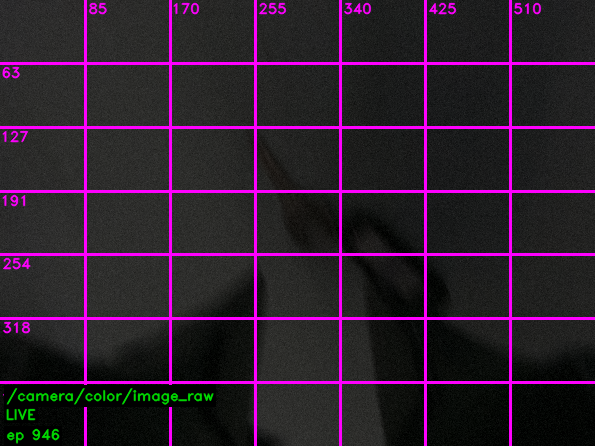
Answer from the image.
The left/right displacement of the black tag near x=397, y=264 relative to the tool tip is 0.03 m right.
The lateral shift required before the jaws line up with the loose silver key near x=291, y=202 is 0.01 m left.
